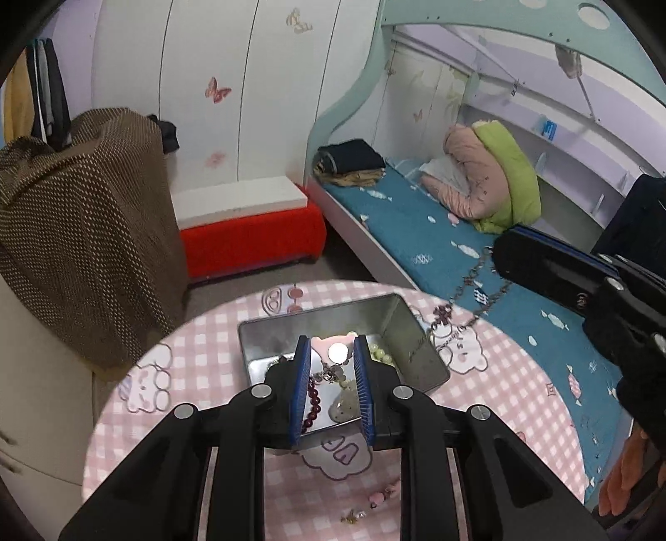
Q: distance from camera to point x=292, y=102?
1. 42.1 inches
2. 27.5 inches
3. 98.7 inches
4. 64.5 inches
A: 1.
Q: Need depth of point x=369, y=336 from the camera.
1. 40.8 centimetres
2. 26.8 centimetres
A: 2.
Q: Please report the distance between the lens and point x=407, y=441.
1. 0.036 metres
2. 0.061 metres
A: 2.
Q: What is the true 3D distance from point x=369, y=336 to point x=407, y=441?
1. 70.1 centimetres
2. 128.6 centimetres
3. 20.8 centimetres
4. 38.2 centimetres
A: 3.
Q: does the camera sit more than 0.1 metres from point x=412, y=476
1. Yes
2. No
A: 2.
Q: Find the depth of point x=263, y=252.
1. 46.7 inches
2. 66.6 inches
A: 1.
